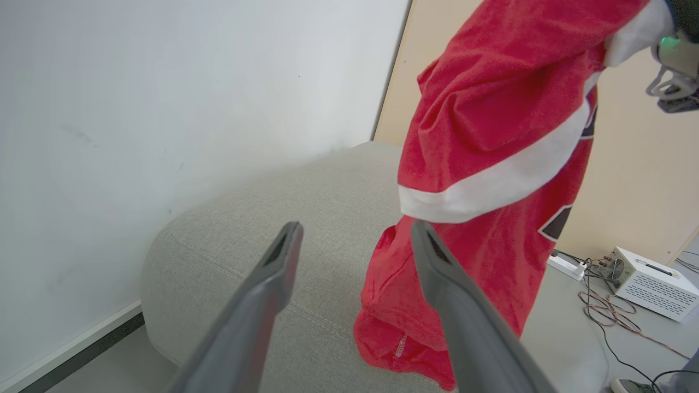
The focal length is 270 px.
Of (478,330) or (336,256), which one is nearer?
(478,330)

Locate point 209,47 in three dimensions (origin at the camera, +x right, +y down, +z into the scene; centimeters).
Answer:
(-26.8, -30.7, 49.7)

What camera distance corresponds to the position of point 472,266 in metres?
0.19

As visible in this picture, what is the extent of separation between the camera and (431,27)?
3.931ft

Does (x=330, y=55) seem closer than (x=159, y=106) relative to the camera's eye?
No

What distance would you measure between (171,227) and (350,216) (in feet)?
0.97

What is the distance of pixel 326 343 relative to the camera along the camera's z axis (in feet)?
1.05

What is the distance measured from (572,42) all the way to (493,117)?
1.94 inches

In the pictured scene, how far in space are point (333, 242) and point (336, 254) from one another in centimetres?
2.8

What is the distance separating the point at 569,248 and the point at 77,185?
1.75m

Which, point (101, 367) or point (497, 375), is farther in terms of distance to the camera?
point (101, 367)

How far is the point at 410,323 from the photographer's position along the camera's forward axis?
21.8 centimetres

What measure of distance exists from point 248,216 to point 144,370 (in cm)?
39.5

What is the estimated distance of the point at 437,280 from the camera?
8.2cm

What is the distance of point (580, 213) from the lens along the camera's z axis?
3.986 ft

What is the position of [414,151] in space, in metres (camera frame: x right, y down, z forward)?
(0.045, -0.040, 0.189)

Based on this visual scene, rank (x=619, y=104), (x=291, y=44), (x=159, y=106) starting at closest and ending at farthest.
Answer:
1. (x=159, y=106)
2. (x=291, y=44)
3. (x=619, y=104)

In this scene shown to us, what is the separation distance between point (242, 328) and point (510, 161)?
0.16m

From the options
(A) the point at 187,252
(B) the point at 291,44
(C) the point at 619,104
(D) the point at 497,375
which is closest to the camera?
(D) the point at 497,375

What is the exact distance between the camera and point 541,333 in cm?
83.1

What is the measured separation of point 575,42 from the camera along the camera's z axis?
128 millimetres

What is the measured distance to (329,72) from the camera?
90.6 centimetres

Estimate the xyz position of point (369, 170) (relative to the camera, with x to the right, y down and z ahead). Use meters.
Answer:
(0.053, -0.104, 0.730)
